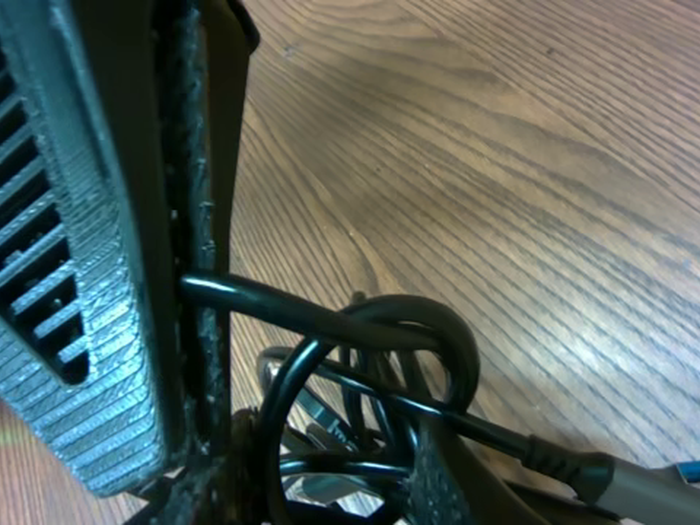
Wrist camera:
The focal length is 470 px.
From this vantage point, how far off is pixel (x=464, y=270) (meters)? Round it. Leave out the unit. 0.24
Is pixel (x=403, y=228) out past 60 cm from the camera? No.
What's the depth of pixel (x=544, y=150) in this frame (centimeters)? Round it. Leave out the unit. 25
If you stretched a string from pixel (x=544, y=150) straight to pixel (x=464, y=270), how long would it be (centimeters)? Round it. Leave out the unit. 8
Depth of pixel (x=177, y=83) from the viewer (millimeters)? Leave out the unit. 72
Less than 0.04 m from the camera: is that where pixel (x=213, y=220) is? No.
